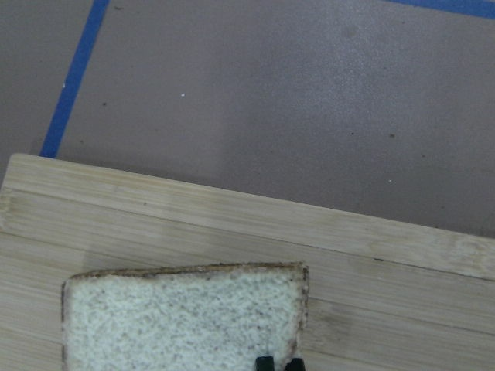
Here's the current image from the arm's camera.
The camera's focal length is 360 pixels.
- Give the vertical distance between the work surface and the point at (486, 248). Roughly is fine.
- Its height is 21 mm.
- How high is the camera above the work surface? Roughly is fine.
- It's 193 mm up.
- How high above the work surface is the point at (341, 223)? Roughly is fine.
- Its height is 20 mm.
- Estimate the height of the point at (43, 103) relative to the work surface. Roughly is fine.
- It's 0 mm up.
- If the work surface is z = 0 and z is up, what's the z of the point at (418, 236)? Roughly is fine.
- It's 20 mm up.
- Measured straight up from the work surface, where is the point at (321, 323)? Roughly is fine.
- It's 20 mm up.
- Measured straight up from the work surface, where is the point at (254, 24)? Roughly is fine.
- Its height is 0 mm.
